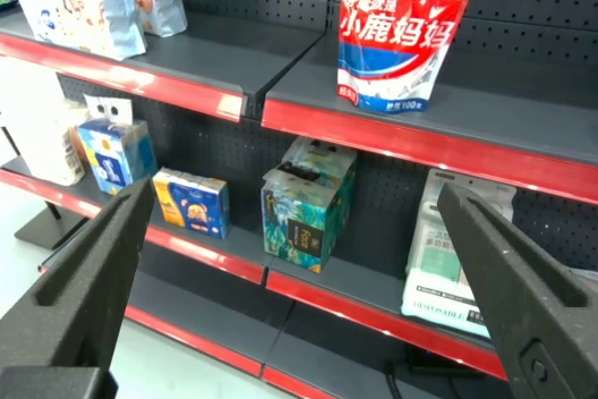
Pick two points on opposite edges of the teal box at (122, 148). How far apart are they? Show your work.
Physical span ≈ 15.2 cm
Opposite edges: (90, 161), (149, 139)
Span in pixels = √((149 − 90)² + (161 − 139)²) = 63 px
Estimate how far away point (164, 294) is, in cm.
113.3
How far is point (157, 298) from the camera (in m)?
1.119
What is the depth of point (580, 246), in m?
0.757
